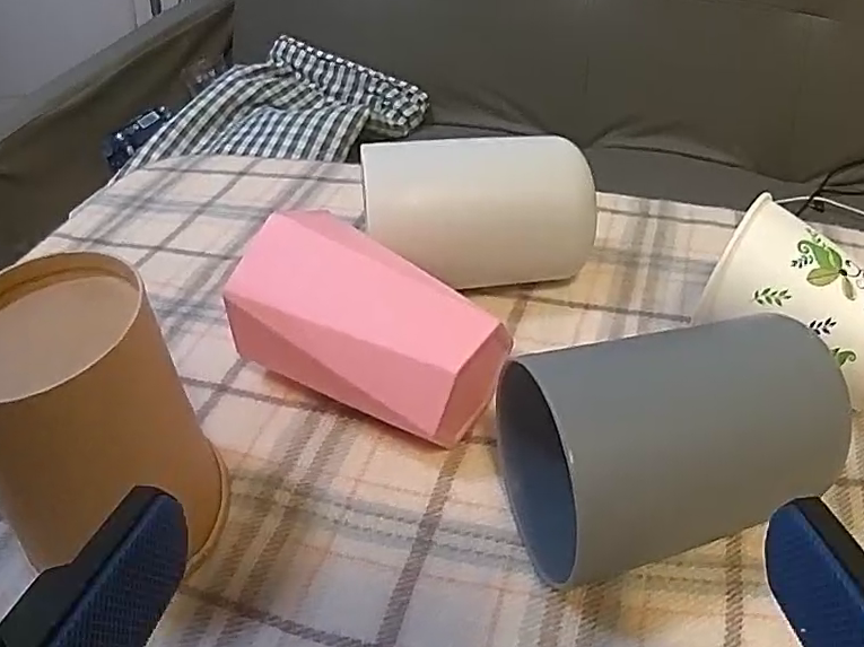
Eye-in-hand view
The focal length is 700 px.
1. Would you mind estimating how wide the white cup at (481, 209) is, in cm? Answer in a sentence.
A gripper closing on the white cup at (481, 209) needs an opening of about 6.6 centimeters.
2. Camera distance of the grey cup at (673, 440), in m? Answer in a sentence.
From where the picture was taken, the grey cup at (673, 440) is about 0.178 meters away.
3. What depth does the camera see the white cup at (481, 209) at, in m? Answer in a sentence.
Looking through the camera, the white cup at (481, 209) is about 0.296 meters away.
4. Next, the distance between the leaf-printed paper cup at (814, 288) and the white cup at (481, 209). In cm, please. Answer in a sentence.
The straight-line distance between the leaf-printed paper cup at (814, 288) and the white cup at (481, 209) is 14.2 centimeters.
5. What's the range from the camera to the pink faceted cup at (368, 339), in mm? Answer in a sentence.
The pink faceted cup at (368, 339) sits 233 millimeters from the camera.
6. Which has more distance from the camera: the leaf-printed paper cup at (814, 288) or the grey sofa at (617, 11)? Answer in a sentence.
Between the grey sofa at (617, 11) and the leaf-printed paper cup at (814, 288), the more distant from the lens is the grey sofa.
